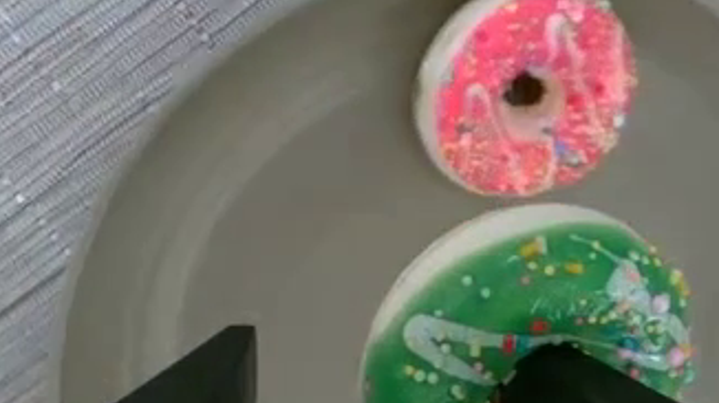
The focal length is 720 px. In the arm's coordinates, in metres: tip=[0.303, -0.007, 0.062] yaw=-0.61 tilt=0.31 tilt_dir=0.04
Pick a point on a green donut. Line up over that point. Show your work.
Green donut: pixel (601, 307)
Where the gripper would land: (384, 359)
Offset right in the image ≈ 0.024 m
Offset up in the image ≈ 0.011 m
Image right, in the arm's axes = (cos(yaw), sin(yaw)) = (cos(-0.61), sin(-0.61)) = (0.820, -0.573)
Image up, in the arm's axes = (-sin(yaw), cos(yaw)) = (0.573, 0.820)
Move = offset right × image right + offset up × image up = 0.024 × (0.820, -0.573) + 0.011 × (0.573, 0.820) = (0.026, -0.005) m
New position = tip + move = (0.303, -0.007) + (0.026, -0.005) = (0.329, -0.012) m
Length of the move = √(0.026² + (-0.005)²) = 0.026 m
Lined up before moving (within 0.02 m)? 0.026 ≥ 0.02, so no
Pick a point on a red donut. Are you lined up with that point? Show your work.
Red donut: pixel (530, 89)
Where the gripper would land: (384, 359)
Offset right in the image ≈ 0.048 m
Offset up in the image ≈ 0.042 m
Image right, in the arm's axes = (cos(yaw), sin(yaw)) = (cos(-0.61), sin(-0.61)) = (0.820, -0.573)
Image up, in the arm's axes = (-sin(yaw), cos(yaw)) = (0.573, 0.820)
Move = offset right × image right + offset up × image up = 0.048 × (0.820, -0.573) + 0.042 × (0.573, 0.820) = (0.063, 0.007) m
New position = tip + move = (0.303, -0.007) + (0.063, 0.007) = (0.366, 0.000) m
Length of the move = √(0.063² + 0.007²) = 0.063 m
Lined up (within 0.02 m)? 0.063 ≥ 0.02, so no
